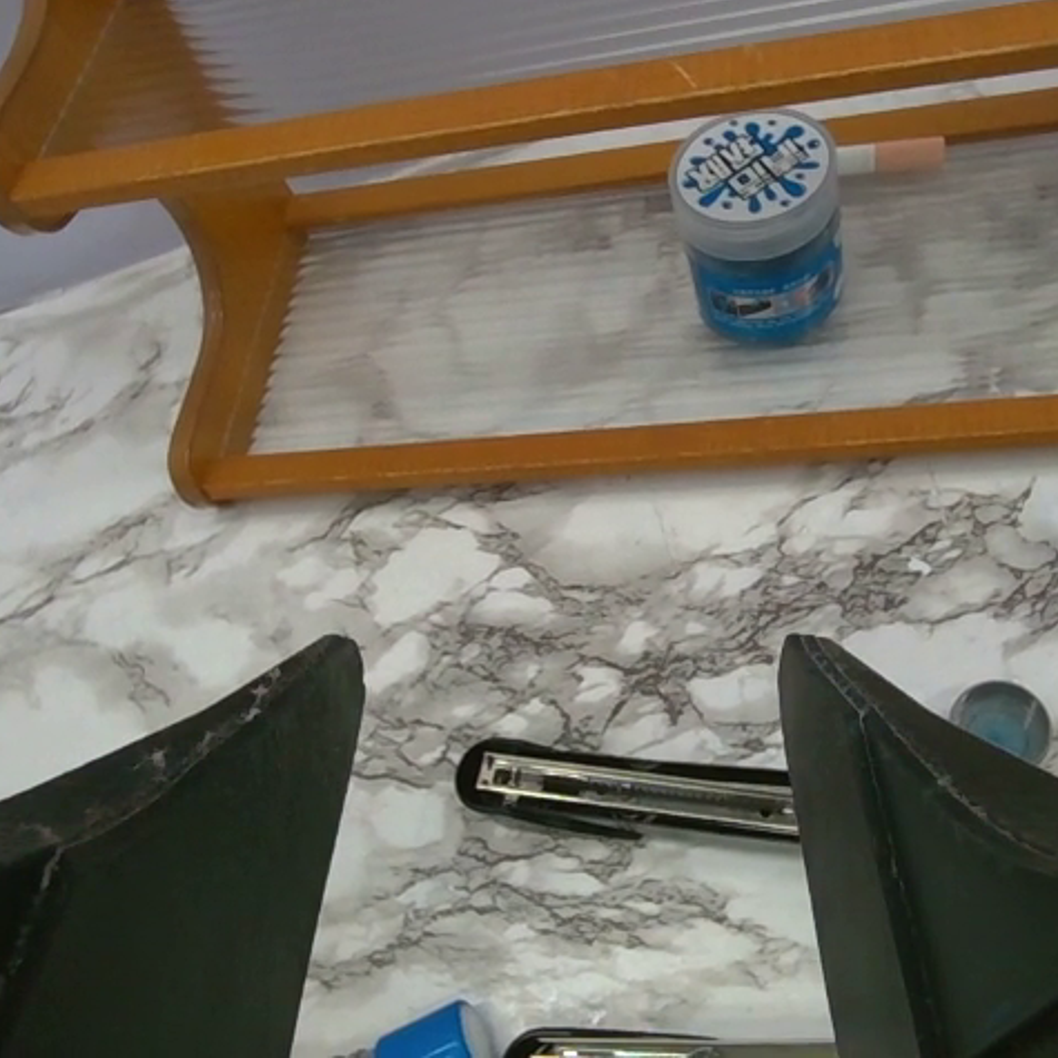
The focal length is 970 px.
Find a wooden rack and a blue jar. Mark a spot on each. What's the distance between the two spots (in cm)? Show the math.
Wooden rack: at (136, 76), depth ≈ 39.9 cm
Blue jar: at (753, 168), depth ≈ 36.4 cm
Difference across the image ≈ 25.8 cm
Depth difference = 39.9 − 36.4 = 3.5 cm
Total distance = √(difference across the image² + depth difference²) = √(25.8² + 3.5²) = 26.0 cm
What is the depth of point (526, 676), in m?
0.384
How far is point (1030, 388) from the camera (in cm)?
39.3
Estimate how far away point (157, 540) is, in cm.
45.8
